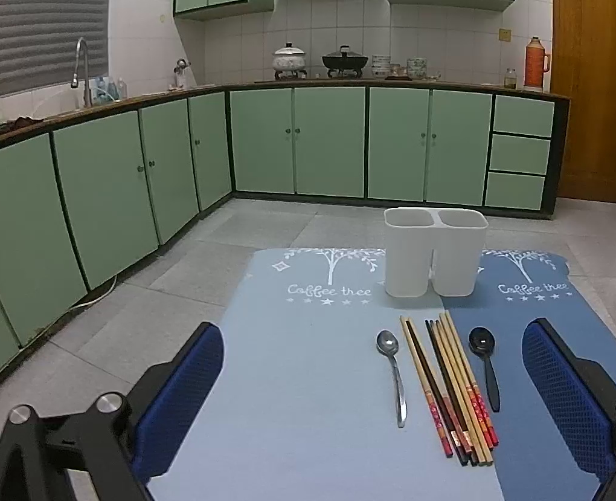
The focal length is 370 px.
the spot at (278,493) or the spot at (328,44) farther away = the spot at (328,44)
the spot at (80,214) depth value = 1.33 m
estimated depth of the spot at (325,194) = 2.36 m
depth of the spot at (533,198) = 1.92 m
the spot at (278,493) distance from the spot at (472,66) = 2.63 m
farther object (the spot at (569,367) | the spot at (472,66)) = the spot at (472,66)
